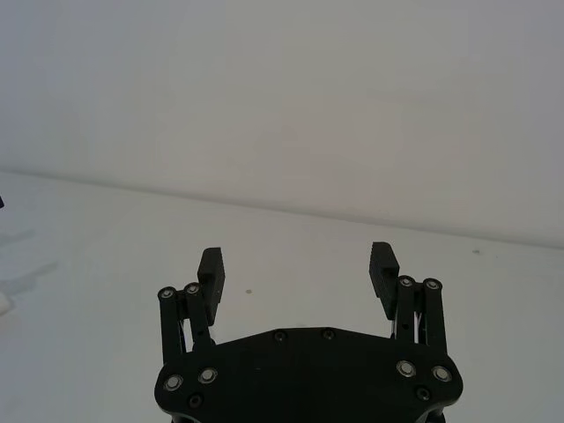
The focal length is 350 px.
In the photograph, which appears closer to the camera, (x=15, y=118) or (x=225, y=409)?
(x=225, y=409)

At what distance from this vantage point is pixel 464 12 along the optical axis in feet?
1.16

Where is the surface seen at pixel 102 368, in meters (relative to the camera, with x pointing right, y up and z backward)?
(-0.140, -0.122, -0.266)

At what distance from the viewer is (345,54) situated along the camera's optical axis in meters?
0.39

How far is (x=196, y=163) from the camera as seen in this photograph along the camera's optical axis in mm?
491

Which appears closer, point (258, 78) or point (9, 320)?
point (9, 320)

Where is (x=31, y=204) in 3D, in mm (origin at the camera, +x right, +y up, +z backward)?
(-343, 9, -465)

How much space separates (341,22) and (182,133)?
0.24m

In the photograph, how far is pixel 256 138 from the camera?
458mm

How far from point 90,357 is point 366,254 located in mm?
283

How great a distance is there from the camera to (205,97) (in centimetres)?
44.1

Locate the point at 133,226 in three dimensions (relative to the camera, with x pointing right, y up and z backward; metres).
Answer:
(-0.185, -0.018, -0.426)

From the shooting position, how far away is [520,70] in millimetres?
369

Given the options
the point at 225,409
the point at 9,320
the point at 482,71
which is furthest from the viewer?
the point at 482,71

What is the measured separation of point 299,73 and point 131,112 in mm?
235

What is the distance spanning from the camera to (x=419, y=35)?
1.206ft

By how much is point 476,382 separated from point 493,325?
7.0cm

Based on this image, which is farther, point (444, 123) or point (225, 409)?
point (444, 123)

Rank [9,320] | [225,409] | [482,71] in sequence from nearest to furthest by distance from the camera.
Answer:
[225,409] → [9,320] → [482,71]

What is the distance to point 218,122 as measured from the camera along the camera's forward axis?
0.45 m

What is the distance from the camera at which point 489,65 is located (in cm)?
37.1

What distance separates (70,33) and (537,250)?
25.17 inches

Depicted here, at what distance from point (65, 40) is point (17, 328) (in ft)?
1.17
